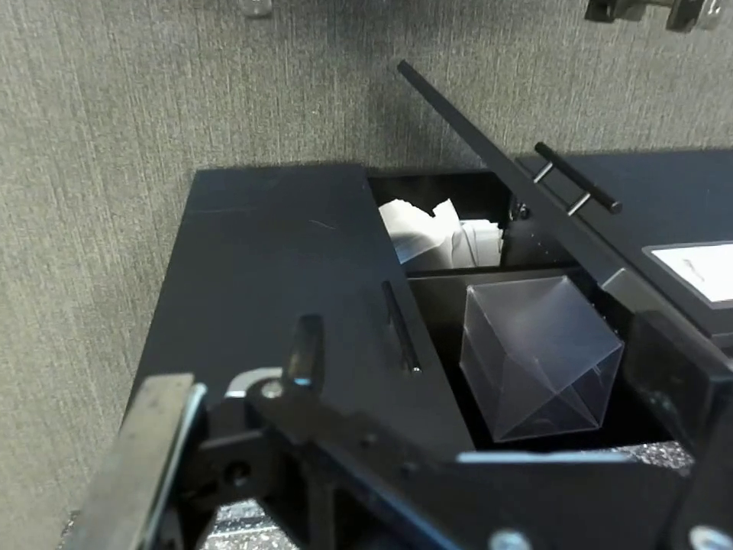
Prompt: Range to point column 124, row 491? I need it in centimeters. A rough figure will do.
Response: Approximately 8 centimeters.

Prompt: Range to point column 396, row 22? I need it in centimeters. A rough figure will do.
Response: Approximately 108 centimeters.

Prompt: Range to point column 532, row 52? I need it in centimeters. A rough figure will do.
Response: Approximately 114 centimeters.

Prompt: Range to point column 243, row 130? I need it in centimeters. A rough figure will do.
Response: Approximately 115 centimeters.

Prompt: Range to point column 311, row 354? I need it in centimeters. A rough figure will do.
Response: Approximately 13 centimeters.

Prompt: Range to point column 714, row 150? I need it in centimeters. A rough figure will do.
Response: Approximately 126 centimeters.

